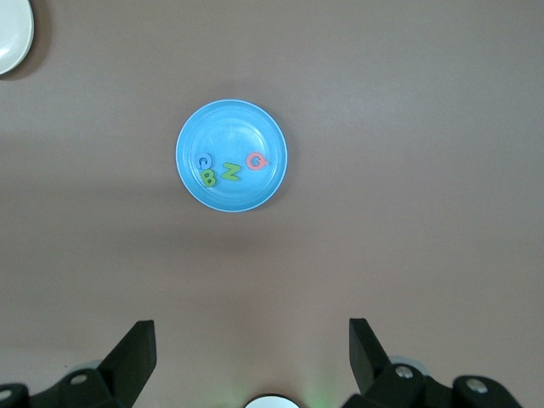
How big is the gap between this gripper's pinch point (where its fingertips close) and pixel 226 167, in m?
0.46

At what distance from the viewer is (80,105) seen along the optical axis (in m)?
0.60

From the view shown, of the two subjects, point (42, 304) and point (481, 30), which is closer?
point (481, 30)

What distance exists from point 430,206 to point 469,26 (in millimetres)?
307

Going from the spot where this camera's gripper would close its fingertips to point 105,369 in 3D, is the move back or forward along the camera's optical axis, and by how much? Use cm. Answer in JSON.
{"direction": "back", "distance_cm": 5.0}

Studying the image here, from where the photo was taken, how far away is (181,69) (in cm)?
57.9

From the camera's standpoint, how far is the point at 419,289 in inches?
25.05

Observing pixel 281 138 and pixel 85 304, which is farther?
pixel 85 304

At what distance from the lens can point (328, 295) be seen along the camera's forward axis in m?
0.65

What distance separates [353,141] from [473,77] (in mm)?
227

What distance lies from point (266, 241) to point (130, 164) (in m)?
0.30

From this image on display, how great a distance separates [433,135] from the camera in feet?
1.90

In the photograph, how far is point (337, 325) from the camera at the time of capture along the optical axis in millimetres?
661

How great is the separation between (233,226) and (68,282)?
370 mm

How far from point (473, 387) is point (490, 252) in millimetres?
629

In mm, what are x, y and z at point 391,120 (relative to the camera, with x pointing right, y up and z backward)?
(207, 150, -577)

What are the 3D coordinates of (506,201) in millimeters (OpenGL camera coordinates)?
(424, 8, -594)

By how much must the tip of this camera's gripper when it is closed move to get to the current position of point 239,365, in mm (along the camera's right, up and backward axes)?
(-62, -277, -526)

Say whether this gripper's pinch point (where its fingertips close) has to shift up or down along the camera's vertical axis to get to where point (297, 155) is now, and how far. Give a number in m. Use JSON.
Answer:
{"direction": "up", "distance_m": 0.149}

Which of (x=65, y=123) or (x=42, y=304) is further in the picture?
(x=42, y=304)

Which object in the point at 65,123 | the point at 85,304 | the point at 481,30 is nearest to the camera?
the point at 481,30

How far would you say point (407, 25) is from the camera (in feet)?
1.79

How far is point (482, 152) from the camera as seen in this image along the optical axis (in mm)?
580

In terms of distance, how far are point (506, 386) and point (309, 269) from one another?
475mm

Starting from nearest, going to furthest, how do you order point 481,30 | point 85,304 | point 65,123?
point 481,30 → point 65,123 → point 85,304

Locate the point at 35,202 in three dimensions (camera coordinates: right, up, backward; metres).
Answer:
(-0.471, 0.005, -0.643)

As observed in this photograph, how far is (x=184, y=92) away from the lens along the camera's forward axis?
586 mm
